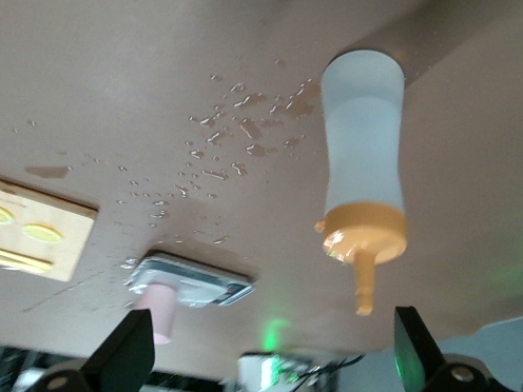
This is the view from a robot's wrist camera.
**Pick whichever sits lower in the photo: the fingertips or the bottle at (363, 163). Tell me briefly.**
In the photo, the fingertips appear lower than the bottle at (363, 163).

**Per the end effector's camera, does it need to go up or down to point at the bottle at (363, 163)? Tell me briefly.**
I'd say up.

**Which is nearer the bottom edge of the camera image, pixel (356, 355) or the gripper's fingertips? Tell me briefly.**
Pixel (356, 355) is nearer the bottom of the camera image than the gripper's fingertips.

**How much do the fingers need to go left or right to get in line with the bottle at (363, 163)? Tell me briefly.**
About 0.054 metres right.

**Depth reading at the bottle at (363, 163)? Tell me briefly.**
It's about 0.278 metres away.

